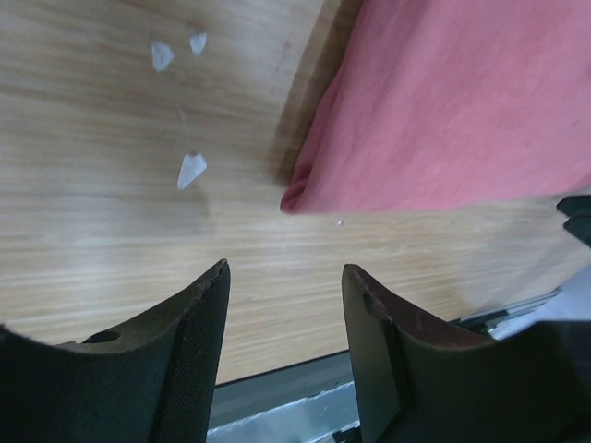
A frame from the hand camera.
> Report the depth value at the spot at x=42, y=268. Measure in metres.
0.132
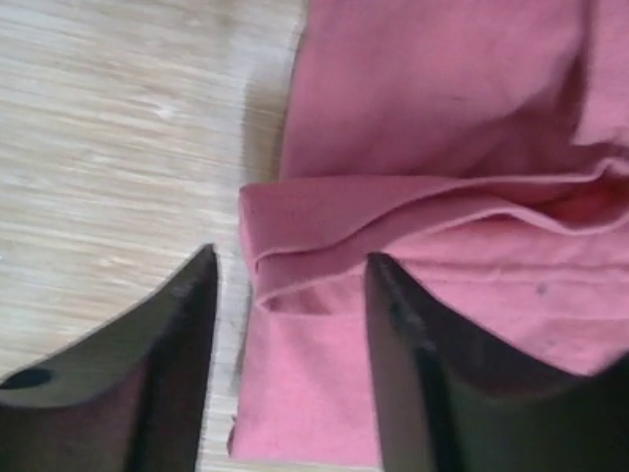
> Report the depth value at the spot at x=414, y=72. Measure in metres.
0.185
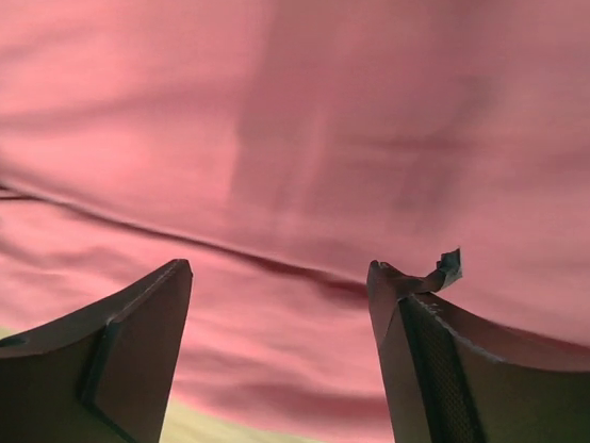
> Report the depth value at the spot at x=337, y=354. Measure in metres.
0.204
